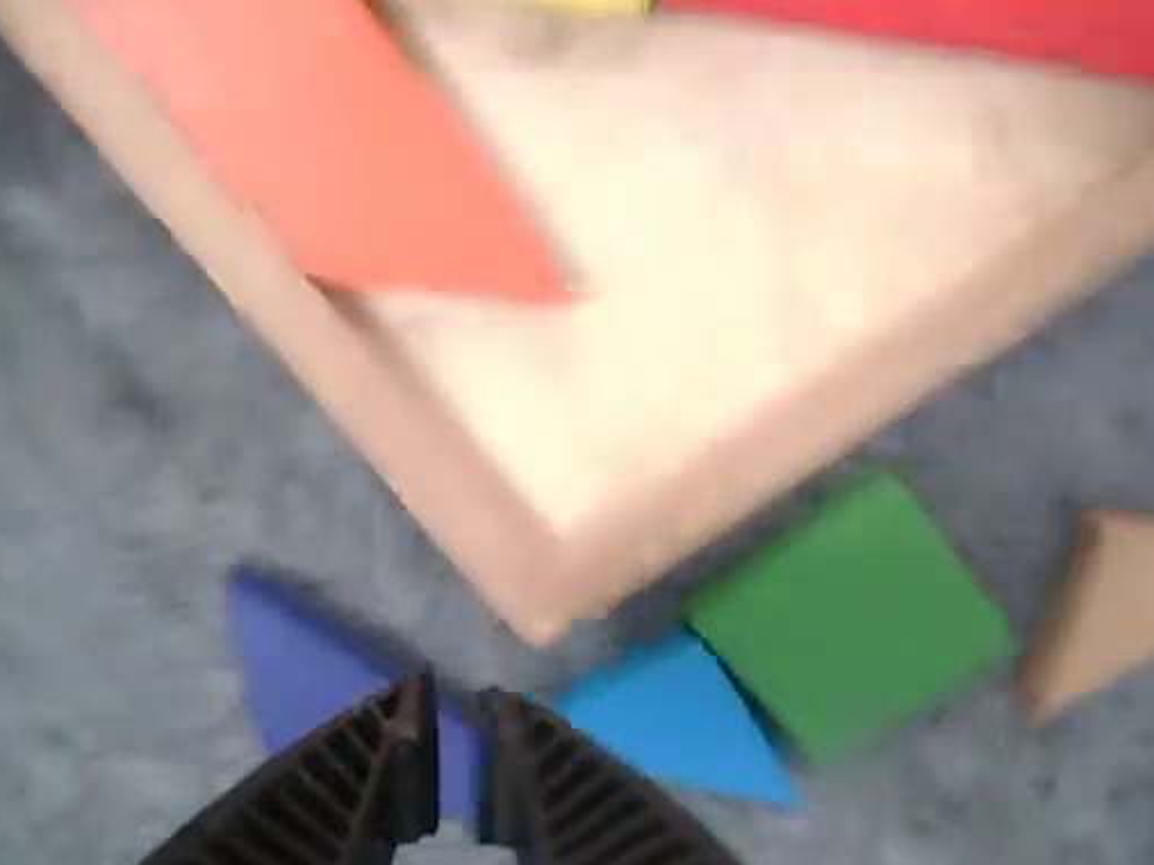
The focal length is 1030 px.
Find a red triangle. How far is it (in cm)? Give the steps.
Pixel: (303, 108)
Opposite edges: (252, 205), (412, 67)
Span in pixels = √((412 − 252)² + (205 − 67)²) = 211 px
Actual span ≈ 2.6 cm
Depth = focal length × actual span / span in pixels = 1030 × 2.6 / 211 = 12.7 cm
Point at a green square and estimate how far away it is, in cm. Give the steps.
Pixel: (854, 620)
Opposite edges: (754, 695), (953, 553)
Span in pixels = √((953 − 754)² + (695 − 553)²) = 244 px
Actual span ≈ 3.6 cm
Depth = focal length × actual span / span in pixels = 1030 × 3.6 / 244 = 15.2 cm
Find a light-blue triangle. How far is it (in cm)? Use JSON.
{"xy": [663, 706], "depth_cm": 16.0}
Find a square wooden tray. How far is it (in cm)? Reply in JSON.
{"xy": [809, 226], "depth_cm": 14.1}
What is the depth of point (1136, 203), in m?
0.14
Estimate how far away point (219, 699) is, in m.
0.17
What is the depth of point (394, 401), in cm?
14.2
